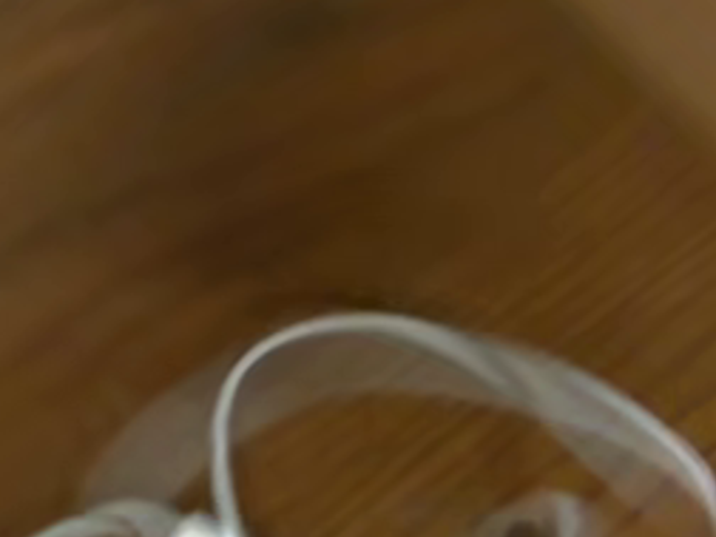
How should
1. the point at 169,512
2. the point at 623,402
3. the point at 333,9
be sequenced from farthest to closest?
the point at 333,9
the point at 623,402
the point at 169,512

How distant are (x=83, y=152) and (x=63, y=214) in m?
0.022

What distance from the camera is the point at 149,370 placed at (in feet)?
0.866

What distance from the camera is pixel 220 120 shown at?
0.295m

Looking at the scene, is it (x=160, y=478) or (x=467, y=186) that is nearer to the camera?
(x=160, y=478)

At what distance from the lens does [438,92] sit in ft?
0.991

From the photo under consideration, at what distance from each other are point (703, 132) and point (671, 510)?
0.368 ft

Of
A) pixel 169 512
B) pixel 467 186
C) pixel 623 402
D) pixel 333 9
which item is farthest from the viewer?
pixel 333 9

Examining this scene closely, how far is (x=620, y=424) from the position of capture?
0.267 meters

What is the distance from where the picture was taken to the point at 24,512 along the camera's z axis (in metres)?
0.247

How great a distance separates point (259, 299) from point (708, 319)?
0.125 metres

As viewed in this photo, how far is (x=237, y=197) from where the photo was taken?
0.285m

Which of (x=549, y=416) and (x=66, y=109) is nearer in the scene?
(x=549, y=416)

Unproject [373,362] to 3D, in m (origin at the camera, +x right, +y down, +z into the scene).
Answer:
(0.003, 0.027, 0.269)

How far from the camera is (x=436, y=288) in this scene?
27.8cm

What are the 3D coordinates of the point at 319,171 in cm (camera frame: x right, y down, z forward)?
(-1.3, -3.0, 29.0)

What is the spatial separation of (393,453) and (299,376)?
34 mm

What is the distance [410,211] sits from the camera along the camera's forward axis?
287 mm

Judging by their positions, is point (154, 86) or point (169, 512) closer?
point (169, 512)

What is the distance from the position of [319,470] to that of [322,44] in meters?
0.138

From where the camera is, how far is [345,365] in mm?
269

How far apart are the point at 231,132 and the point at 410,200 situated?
6.0 centimetres

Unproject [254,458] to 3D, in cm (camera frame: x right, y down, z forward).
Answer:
(-2.9, 5.3, 25.7)
